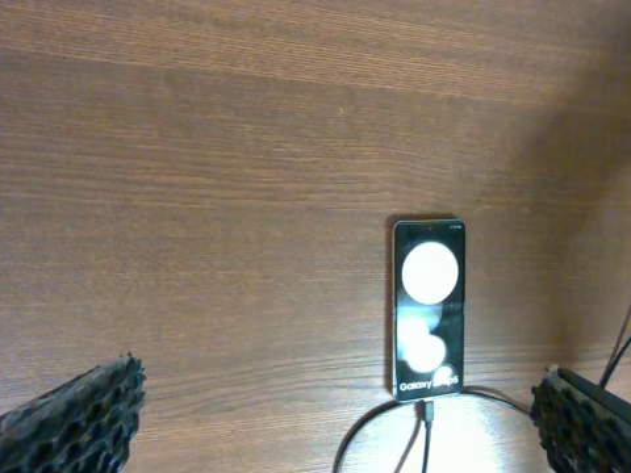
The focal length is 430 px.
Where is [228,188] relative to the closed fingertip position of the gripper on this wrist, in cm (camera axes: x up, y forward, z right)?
(7.2, 25.0, -7.5)

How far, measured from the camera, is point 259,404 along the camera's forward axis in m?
0.362

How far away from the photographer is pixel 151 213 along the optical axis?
0.335 m

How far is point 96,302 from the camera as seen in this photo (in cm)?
33.1

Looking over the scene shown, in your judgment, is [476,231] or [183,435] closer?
[183,435]

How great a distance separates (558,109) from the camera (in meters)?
0.405

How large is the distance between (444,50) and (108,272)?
337mm

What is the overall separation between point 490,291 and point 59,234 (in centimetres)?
36.8

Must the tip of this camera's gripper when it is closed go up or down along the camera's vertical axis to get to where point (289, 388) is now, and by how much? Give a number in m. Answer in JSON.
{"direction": "down", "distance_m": 0.096}

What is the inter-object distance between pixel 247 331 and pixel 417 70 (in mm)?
269

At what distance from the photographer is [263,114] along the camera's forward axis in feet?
1.138

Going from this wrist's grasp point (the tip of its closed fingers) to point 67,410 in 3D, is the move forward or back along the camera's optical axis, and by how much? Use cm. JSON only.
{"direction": "back", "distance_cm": 2.0}

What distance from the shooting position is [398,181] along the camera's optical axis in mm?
375

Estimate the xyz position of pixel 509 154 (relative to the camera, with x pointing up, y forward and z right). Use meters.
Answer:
(0.079, 0.397, 0.187)

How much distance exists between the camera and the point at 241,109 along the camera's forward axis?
343mm

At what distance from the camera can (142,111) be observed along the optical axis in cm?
32.8

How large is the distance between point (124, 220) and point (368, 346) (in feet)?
0.740

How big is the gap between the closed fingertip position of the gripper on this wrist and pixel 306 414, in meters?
0.302

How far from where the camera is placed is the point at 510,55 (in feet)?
1.280

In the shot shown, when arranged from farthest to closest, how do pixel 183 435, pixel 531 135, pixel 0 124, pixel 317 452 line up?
pixel 531 135 > pixel 317 452 > pixel 183 435 > pixel 0 124

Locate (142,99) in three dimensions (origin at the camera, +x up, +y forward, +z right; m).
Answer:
(0.103, 0.328, -0.128)

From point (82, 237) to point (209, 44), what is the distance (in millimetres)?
174

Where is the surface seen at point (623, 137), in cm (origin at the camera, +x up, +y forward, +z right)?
(10.5, 42.5, 32.7)

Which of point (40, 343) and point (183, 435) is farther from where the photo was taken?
point (183, 435)

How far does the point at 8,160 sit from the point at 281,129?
194 millimetres

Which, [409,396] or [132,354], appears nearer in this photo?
[132,354]

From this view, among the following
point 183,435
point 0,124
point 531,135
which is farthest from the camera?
point 531,135
